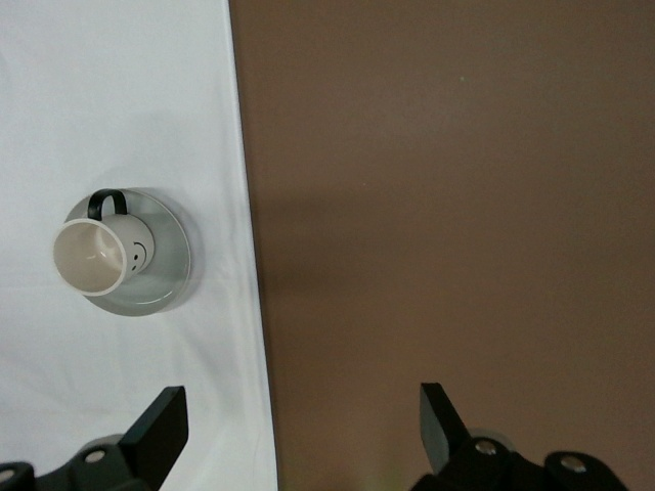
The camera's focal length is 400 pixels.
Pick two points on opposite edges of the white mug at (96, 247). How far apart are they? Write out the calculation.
Real size ≈ 11.9 cm
Edges: (59, 274), (137, 218)
Size in the image = √((137 − 59)² + (274 − 218)²) = 96 px
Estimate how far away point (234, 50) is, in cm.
49.5
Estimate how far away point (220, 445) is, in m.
0.640
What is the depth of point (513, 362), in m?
0.578
